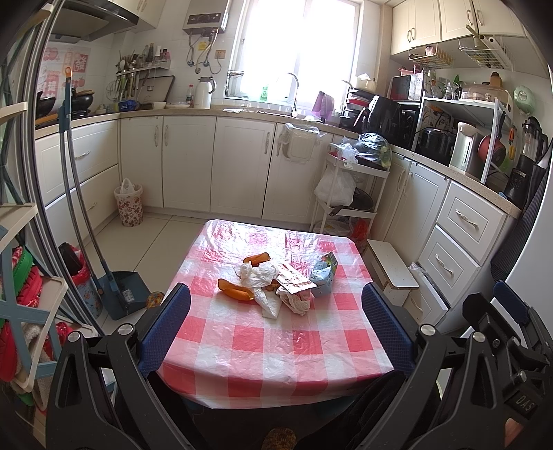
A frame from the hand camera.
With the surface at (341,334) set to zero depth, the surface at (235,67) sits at 44 inches.
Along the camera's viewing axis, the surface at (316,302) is 18 inches out.
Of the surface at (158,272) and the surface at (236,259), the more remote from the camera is the surface at (158,272).
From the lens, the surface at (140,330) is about 3 inches away.
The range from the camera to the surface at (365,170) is 43 inches.
